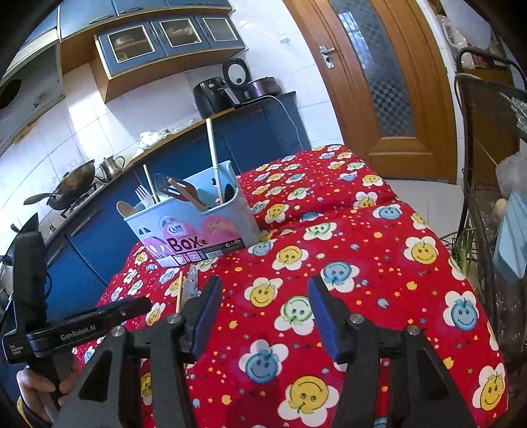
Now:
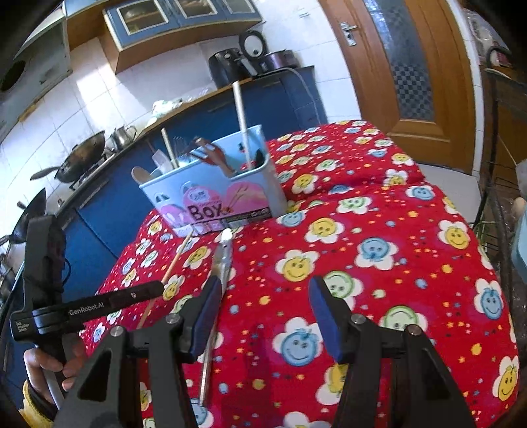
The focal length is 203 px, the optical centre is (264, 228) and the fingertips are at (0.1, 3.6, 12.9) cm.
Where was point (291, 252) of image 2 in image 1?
[259, 280]
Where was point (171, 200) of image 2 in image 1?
[152, 233]
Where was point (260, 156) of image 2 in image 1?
[230, 190]
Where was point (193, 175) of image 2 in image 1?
[170, 210]
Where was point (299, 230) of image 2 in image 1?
[267, 259]
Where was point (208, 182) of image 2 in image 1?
[183, 217]
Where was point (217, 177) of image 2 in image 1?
[191, 212]
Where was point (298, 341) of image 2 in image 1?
[261, 361]
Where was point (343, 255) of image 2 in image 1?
[305, 280]
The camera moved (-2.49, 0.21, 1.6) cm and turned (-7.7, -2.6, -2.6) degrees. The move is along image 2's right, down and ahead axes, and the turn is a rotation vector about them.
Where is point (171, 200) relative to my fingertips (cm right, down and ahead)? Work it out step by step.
Match in image 1: (152, 233)
Lens distortion: too large to triangulate
Depth ≈ 26.2 cm
Right of the camera ≈ -13.1 cm
Down from the camera ≈ -3.9 cm
From the fingertips = (right, down, depth) - fingertips = (-13.1, -3.9, 26.2) - (0.1, 3.6, 12.9) = (-13.2, -7.5, 13.3) cm
Is that point where the fingertips would close? no
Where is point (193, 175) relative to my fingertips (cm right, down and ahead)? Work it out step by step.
Match in image 1: (170, 210)
Lens distortion: too large to triangulate
Depth ≈ 22.6 cm
Right of the camera ≈ -8.5 cm
Down from the camera ≈ -6.4 cm
From the fingertips = (right, down, depth) - fingertips = (-8.5, -6.4, 22.6) - (0.1, 3.6, 12.9) = (-8.6, -10.0, 9.7) cm
Is that point where the fingertips would close? no
